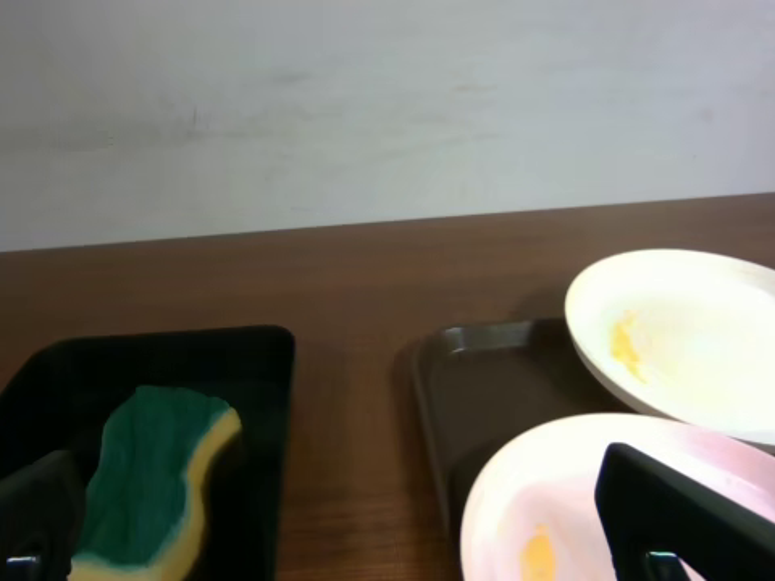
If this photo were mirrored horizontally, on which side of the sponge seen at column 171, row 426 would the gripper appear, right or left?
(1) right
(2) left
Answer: 2
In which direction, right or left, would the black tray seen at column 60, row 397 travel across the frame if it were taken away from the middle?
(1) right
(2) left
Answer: 2
